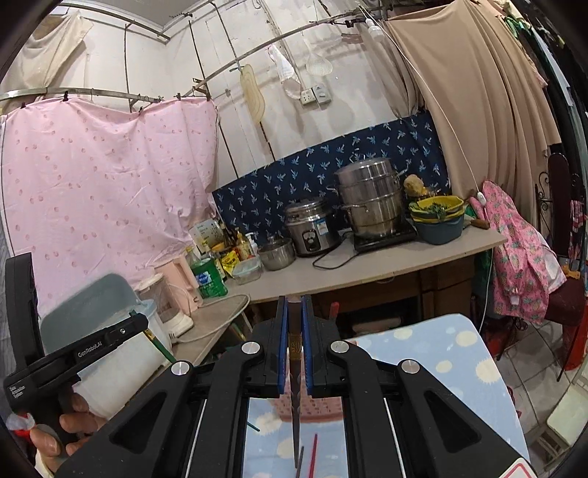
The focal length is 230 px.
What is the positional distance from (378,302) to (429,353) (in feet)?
1.648

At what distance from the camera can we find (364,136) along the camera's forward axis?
3.618 ft

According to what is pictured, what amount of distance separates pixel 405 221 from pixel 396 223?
0.056 metres

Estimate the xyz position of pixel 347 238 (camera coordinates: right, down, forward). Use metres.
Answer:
(0.280, -0.047, 1.216)

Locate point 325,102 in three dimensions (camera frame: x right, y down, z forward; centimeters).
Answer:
(18.3, -87.9, 117.7)

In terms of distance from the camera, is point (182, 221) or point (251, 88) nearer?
point (251, 88)

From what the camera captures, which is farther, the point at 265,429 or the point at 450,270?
the point at 450,270

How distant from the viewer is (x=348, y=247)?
1.083 meters

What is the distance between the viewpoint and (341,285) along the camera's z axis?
78.0 centimetres

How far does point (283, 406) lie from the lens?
13.60 inches

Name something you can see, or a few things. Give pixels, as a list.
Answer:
- dark brown chopstick [295, 397]

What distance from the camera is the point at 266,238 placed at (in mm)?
1508

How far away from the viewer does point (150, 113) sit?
0.949 metres

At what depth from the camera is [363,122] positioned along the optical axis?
117.4 cm

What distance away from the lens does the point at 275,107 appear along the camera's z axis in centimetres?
125.0

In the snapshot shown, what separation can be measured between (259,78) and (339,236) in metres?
1.153

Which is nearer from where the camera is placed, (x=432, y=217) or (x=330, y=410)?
(x=330, y=410)

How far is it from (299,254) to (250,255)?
1.018 ft
